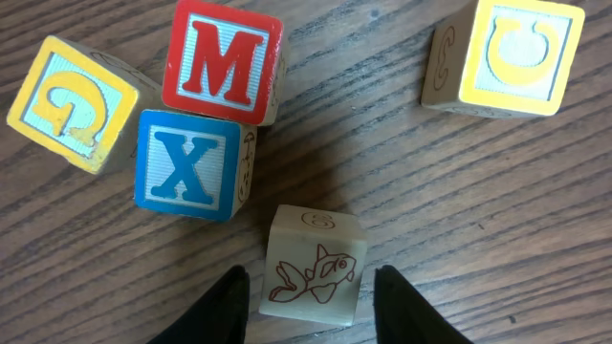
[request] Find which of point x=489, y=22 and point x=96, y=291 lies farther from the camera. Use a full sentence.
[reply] Of point x=489, y=22 and point x=96, y=291, the more remote from the camera is point x=96, y=291.
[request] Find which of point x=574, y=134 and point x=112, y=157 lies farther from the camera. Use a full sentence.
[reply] Of point x=574, y=134 and point x=112, y=157, the more remote from the camera is point x=574, y=134.
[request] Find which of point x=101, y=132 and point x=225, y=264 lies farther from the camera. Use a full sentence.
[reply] Of point x=101, y=132 and point x=225, y=264, the more remote from the camera is point x=225, y=264.
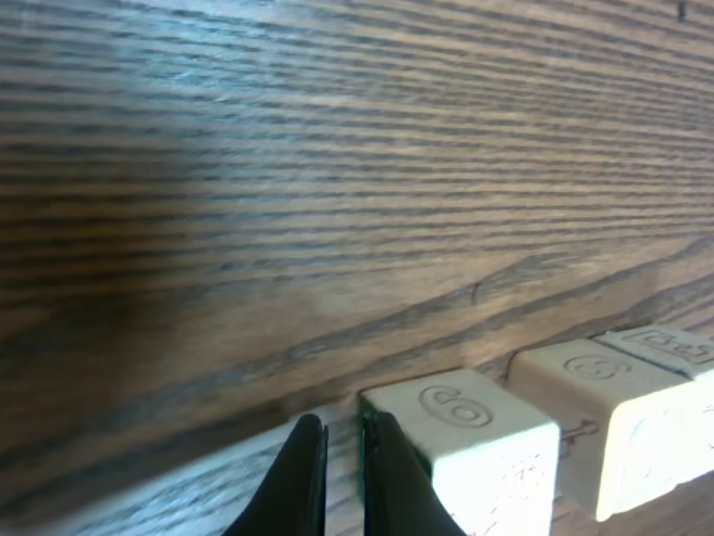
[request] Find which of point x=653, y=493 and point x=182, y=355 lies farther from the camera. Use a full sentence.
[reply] Of point x=653, y=493 and point x=182, y=355, the more remote from the camera is point x=653, y=493.
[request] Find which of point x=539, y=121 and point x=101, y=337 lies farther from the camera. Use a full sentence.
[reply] Of point x=539, y=121 and point x=101, y=337, the more remote from the camera is point x=539, y=121.
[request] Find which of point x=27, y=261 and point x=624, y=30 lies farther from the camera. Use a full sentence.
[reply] Of point x=27, y=261 and point x=624, y=30, the more remote from the camera is point x=624, y=30.
